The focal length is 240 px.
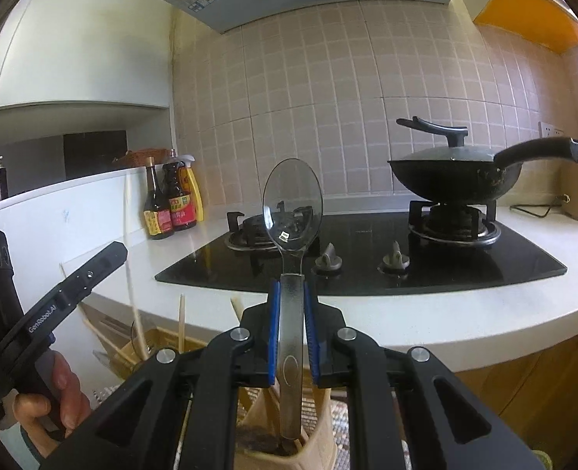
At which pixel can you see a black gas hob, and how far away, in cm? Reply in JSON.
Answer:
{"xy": [371, 257], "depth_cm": 36.9}

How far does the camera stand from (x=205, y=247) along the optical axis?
539mm

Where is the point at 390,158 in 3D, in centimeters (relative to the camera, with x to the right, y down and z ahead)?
(31.4, -23.7, 66.8)

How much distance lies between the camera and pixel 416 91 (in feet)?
1.861

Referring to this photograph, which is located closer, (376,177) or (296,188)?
(296,188)

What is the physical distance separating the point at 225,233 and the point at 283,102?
0.466 metres

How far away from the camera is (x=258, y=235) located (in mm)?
511

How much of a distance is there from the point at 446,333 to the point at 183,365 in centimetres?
22.6

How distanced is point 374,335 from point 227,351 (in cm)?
18.1

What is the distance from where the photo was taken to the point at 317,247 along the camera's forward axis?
1.463 ft

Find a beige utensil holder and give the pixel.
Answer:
[319, 427]

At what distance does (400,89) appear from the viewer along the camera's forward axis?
0.583 metres

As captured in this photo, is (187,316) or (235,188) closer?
(187,316)

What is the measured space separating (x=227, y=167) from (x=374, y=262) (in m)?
0.671

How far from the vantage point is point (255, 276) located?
1.198 ft

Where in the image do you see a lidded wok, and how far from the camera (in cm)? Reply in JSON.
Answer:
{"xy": [452, 176], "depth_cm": 30.8}

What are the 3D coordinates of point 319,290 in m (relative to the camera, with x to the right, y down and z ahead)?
(0.040, 0.072, 0.300)

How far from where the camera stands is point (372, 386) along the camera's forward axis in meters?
0.055

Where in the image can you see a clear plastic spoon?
(291, 207)

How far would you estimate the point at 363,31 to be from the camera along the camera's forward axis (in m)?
0.543

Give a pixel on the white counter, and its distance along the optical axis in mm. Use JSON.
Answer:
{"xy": [409, 320], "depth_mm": 214}

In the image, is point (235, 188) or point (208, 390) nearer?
point (208, 390)
